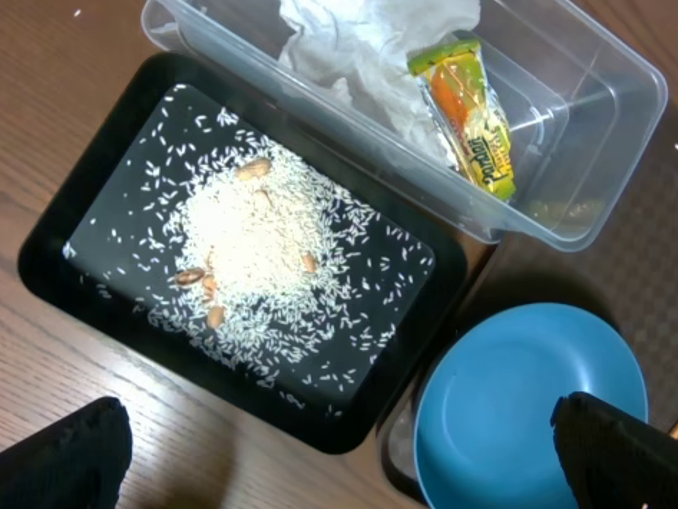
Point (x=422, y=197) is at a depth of 14.7 inches.
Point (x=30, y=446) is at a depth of 2.7 inches.
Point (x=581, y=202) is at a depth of 12.5 inches.
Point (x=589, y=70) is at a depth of 12.7 inches.
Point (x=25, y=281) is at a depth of 12.3 inches.
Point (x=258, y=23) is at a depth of 13.7 inches.
